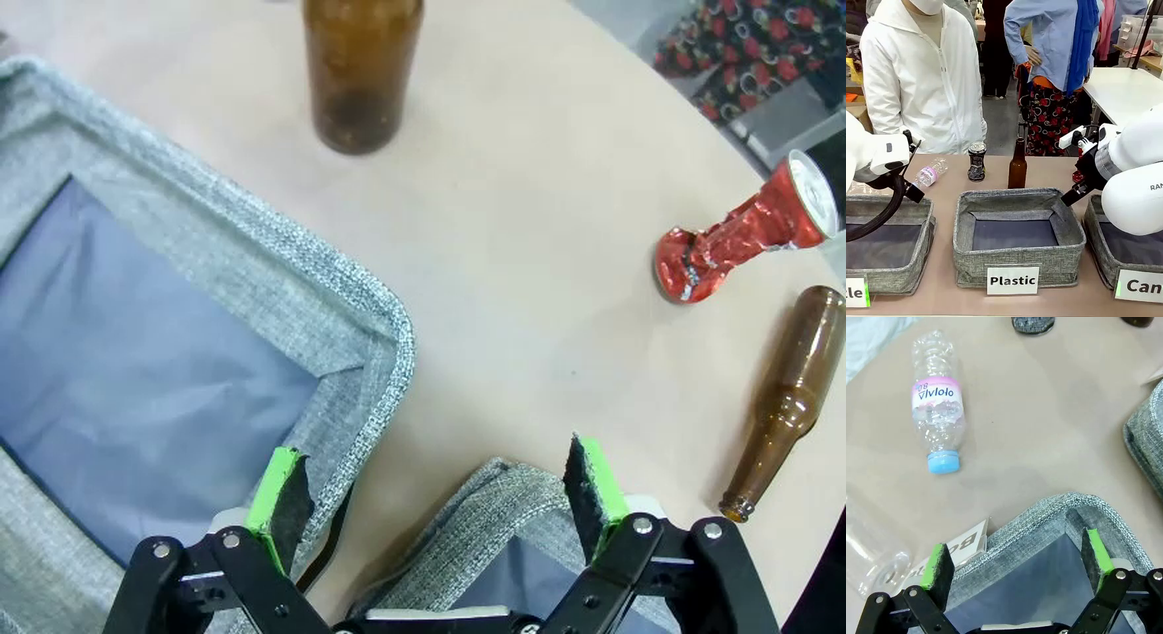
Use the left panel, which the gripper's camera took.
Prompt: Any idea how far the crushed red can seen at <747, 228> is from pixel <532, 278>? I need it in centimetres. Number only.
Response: 13.0

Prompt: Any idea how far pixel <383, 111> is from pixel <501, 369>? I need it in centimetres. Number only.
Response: 15.5

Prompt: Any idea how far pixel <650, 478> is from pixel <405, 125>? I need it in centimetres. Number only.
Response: 27.2

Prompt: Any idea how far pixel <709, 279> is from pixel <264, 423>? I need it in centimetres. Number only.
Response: 27.0

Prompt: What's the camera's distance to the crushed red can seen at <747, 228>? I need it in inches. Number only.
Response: 8.5

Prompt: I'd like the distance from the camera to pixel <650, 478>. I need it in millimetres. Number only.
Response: 273

